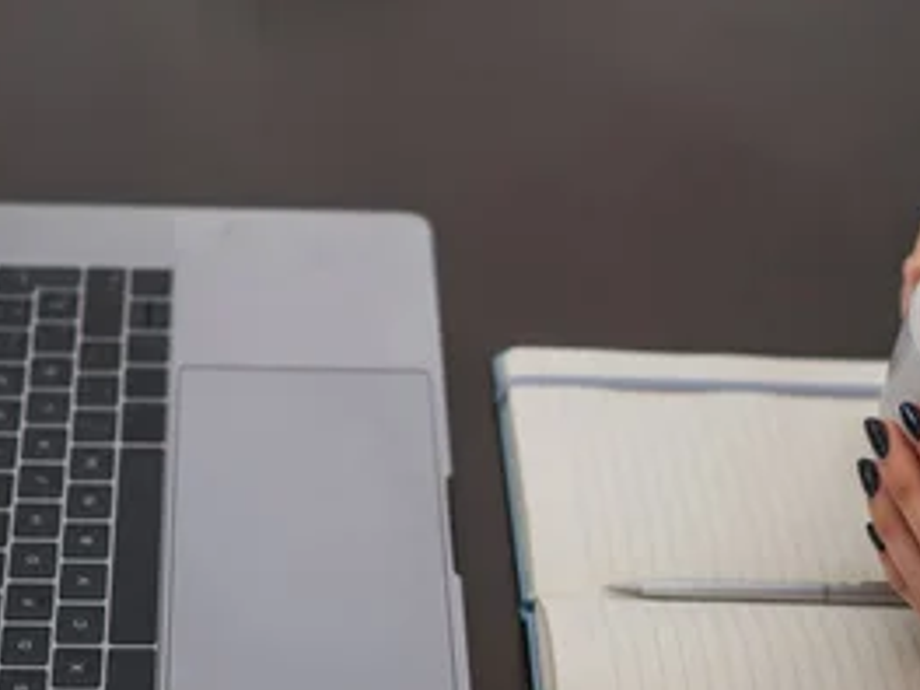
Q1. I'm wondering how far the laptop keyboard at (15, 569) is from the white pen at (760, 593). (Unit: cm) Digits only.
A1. 26.9

